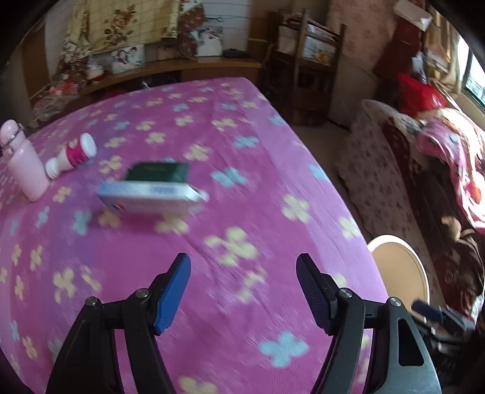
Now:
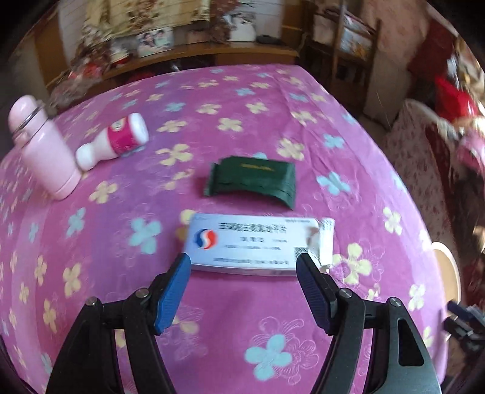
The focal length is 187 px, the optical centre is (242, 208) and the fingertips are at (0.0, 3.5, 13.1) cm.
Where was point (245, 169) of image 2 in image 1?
[147, 171]
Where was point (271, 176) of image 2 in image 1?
[162, 175]
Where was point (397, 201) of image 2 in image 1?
[308, 191]
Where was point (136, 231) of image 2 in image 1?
[76, 220]
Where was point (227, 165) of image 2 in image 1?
[136, 170]
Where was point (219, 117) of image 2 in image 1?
[150, 131]
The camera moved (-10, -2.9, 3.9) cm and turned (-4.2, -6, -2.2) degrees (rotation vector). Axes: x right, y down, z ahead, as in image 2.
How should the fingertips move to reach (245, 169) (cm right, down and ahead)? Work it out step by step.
Same point in image 1: (147, 171)
Lens distortion: too large to triangulate
Depth: about 18.0 cm
Right of the camera = (x - centre x) * depth / focal length = (245 - 242) * 18.0 / 187 = 0.3 cm
Down from the camera = (y - centre y) * depth / focal length = (169 - 208) * 18.0 / 187 = -3.8 cm
Offset = (right, down, depth) - fingertips = (0.3, -3.8, 18.0) - (0.0, 3.5, 13.1) = (0.3, -7.3, 4.9) cm
Between the fingers? no
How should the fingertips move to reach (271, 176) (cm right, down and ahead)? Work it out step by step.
Same point in image 1: (162, 175)
Lens distortion: too large to triangulate
Depth: about 17.7 cm
Right of the camera = (x - centre x) * depth / focal length = (271 - 242) * 17.7 / 187 = 2.7 cm
Down from the camera = (y - centre y) * depth / focal length = (176 - 208) * 17.7 / 187 = -3.0 cm
Offset = (right, down, depth) - fingertips = (2.7, -3.0, 17.7) - (0.0, 3.5, 13.1) = (2.7, -6.5, 4.6) cm
Between the fingers? no
